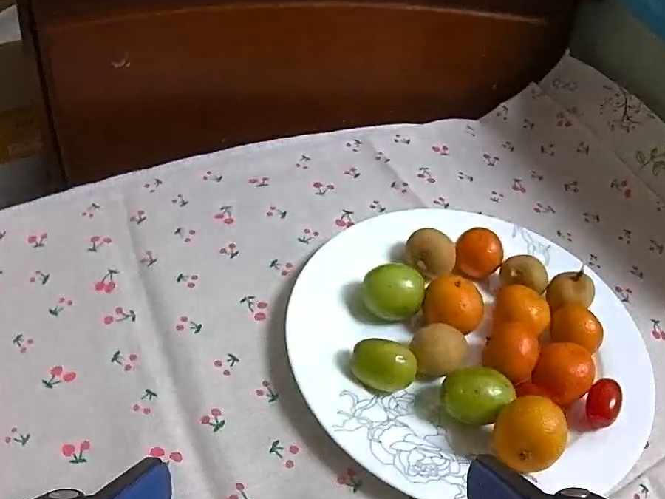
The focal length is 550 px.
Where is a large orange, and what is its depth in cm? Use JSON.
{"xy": [452, 303], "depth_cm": 27.2}
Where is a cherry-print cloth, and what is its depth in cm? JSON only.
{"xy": [21, 352], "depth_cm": 26.4}
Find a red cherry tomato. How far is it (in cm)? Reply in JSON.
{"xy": [604, 400], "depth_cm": 24.5}
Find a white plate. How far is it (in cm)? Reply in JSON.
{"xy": [399, 436], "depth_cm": 24.0}
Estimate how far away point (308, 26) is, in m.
0.368
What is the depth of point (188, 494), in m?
0.224
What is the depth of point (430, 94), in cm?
43.9
